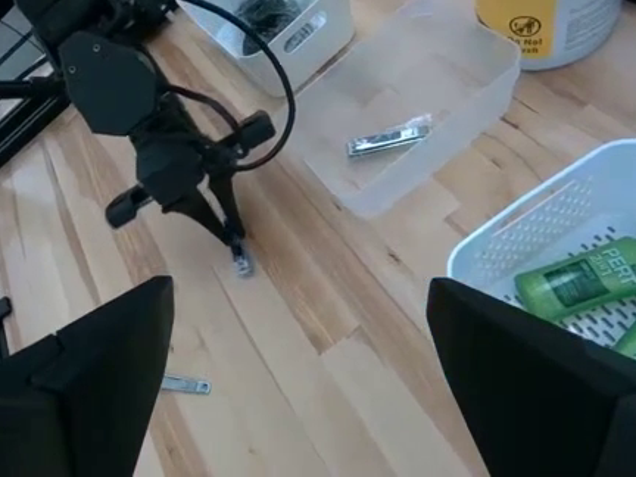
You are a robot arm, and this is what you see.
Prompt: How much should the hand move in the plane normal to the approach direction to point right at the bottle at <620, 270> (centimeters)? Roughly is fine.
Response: right 23 centimeters and down 9 centimeters

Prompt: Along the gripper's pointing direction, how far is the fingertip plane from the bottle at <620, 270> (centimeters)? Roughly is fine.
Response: 18 centimeters

